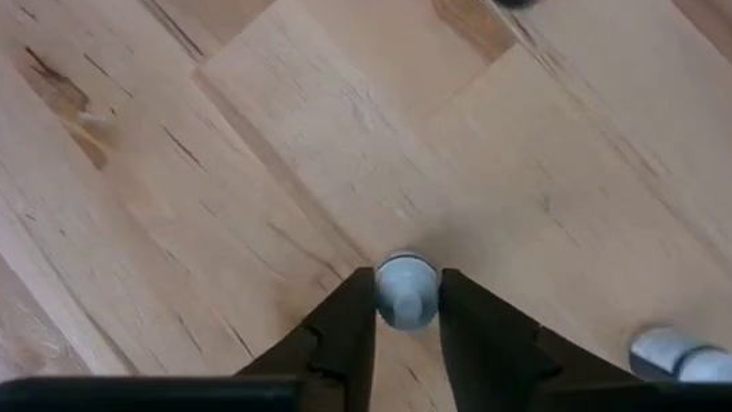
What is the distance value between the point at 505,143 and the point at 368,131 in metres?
0.044

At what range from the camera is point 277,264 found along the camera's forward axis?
0.141 metres

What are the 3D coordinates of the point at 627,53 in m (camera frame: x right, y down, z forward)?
(0.082, -0.048, 0.135)

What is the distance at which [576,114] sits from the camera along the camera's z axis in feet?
0.444

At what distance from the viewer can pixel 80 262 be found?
0.482ft

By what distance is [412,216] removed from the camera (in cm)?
13.8

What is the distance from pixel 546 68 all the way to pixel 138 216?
141 millimetres

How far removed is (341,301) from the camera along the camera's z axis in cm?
8.5

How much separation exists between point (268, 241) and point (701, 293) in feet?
0.444

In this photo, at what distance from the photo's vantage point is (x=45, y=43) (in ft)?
0.498

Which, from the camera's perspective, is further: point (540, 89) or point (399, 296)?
point (540, 89)

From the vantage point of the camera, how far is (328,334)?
0.071 m

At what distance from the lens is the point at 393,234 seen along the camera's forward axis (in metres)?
0.139

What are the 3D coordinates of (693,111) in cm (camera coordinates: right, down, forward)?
(10.1, -2.9, 13.2)

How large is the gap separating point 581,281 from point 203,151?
0.128 metres

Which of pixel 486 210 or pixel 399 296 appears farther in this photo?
pixel 486 210

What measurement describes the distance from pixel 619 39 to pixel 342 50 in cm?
8.7

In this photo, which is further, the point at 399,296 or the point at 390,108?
the point at 390,108

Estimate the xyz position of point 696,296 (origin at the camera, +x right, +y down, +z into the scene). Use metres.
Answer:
(0.101, 0.028, 0.129)

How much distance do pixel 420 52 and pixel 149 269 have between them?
114 millimetres

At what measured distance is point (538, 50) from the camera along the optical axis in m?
0.137
